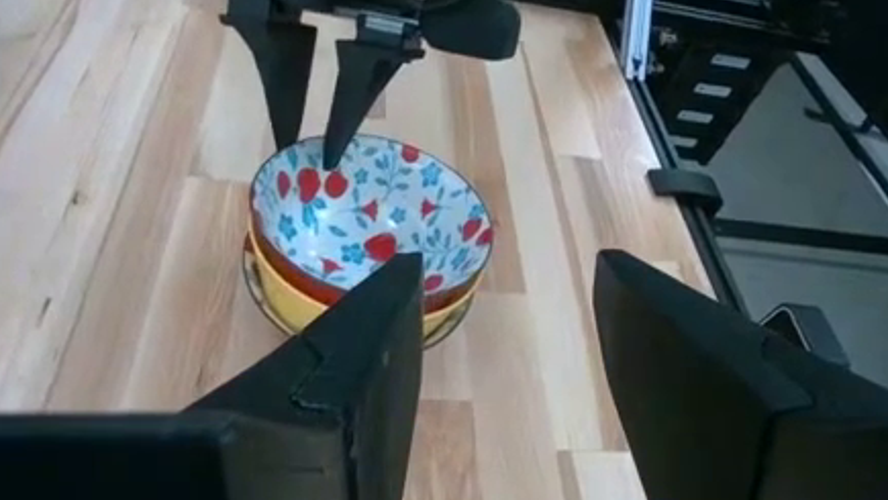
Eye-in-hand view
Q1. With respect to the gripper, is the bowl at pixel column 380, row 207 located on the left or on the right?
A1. left

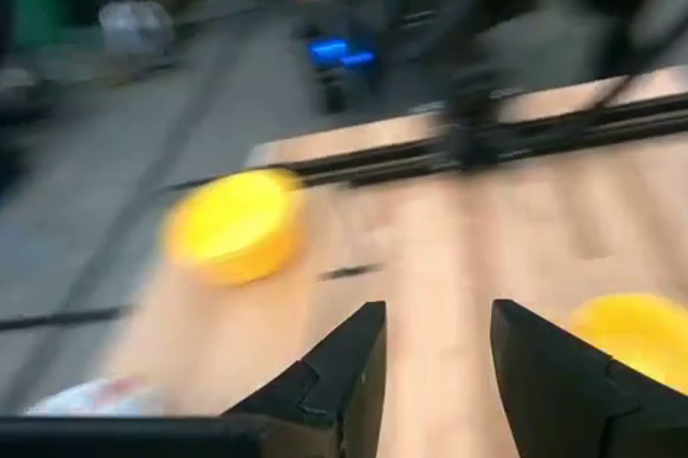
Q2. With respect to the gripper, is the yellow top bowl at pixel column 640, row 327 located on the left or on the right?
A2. right

